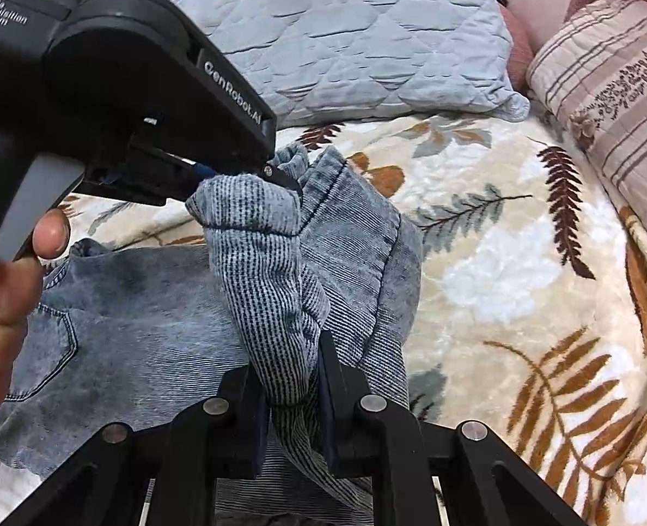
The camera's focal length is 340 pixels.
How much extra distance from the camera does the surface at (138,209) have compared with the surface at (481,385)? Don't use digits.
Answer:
two hundred three millimetres
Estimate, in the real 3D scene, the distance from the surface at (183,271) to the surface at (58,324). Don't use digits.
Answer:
one hundred forty millimetres
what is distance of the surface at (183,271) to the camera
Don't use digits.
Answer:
two hundred thirty-seven millimetres
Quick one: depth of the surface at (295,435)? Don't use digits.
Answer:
ninety-six millimetres
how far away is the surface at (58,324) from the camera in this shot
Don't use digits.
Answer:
two hundred twenty-seven millimetres
